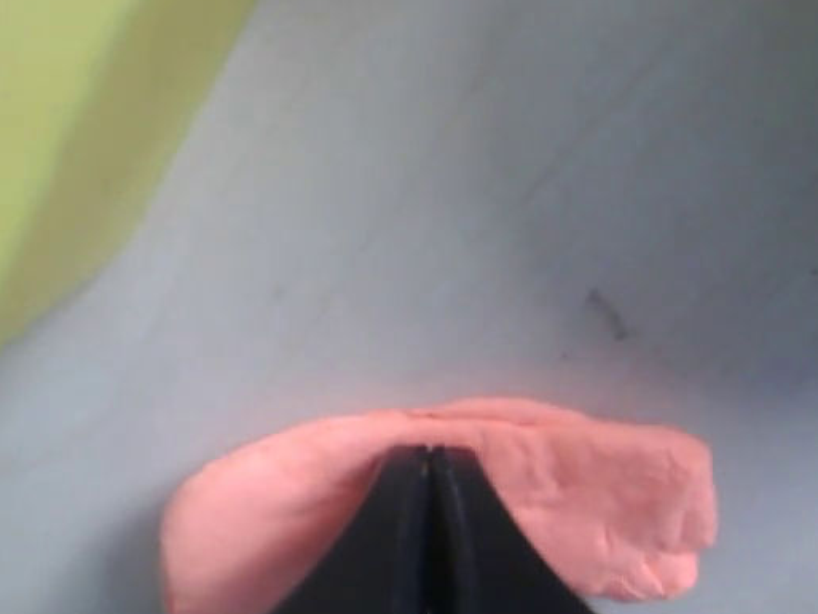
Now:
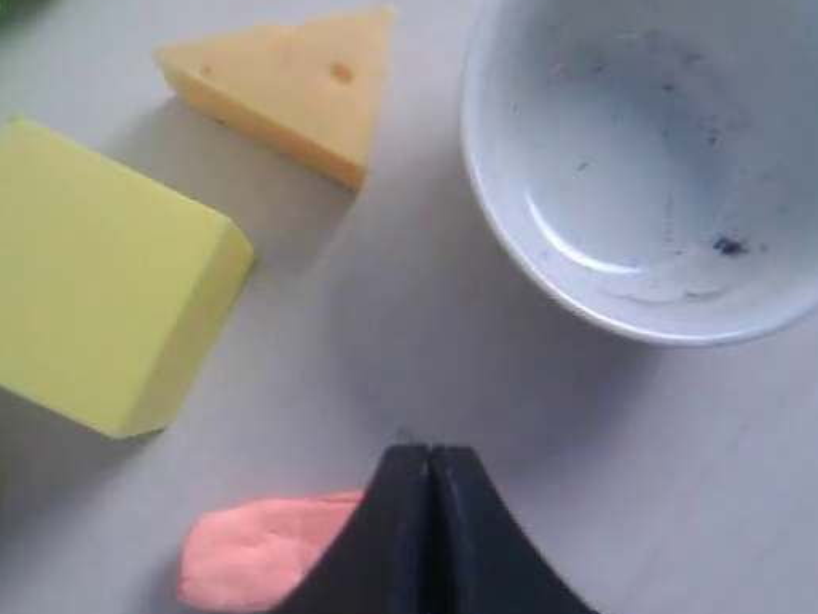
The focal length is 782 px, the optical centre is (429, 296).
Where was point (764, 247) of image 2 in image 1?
out of view
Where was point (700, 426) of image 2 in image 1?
out of view
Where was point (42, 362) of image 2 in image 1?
out of view
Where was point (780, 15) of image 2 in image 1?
out of view
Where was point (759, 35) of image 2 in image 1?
out of view
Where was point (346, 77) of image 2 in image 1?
out of view
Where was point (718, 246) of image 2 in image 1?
out of view
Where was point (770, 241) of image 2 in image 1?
out of view
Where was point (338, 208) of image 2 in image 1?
out of view
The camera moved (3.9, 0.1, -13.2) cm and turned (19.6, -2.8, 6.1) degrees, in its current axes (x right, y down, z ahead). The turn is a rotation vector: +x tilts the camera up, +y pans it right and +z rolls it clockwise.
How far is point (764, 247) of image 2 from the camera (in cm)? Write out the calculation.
Match in image 1: out of view, so can't triangulate
Estimated depth ~ 24.7 cm
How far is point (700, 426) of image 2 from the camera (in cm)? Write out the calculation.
Match in image 1: out of view, so can't triangulate
Estimated depth ~ 26.6 cm
